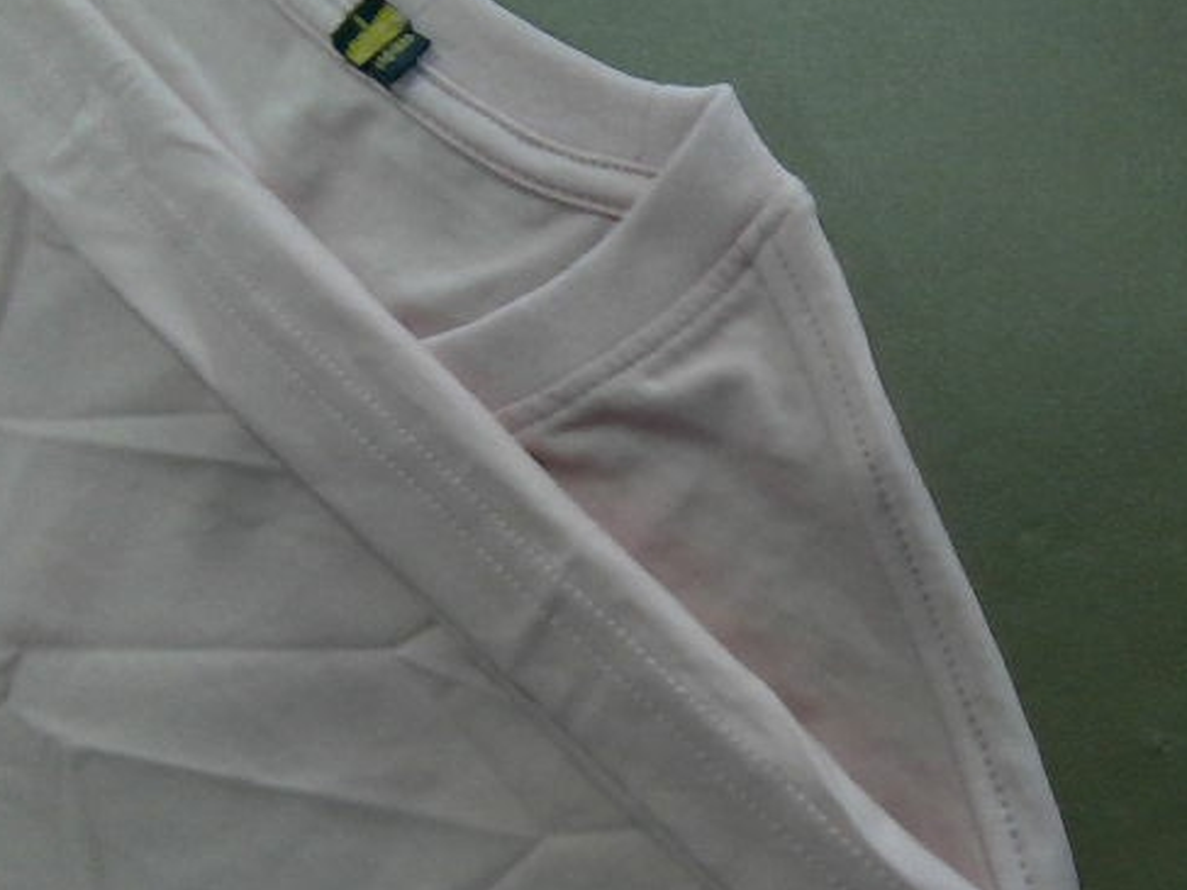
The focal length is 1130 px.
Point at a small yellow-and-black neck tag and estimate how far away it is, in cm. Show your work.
Location: (374, 37)
Opposite edges: (358, 70), (400, 13)
Size in pixels = sqrt((400 - 358)^2 + (70 - 13)^2) = 71 px
True size ≈ 1.3 cm
Distance = focal length * true size / size in pixels = 1130 * 1.3 / 71 = 20.7 cm
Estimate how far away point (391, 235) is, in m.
0.200
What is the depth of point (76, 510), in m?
0.211
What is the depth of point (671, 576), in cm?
18.5
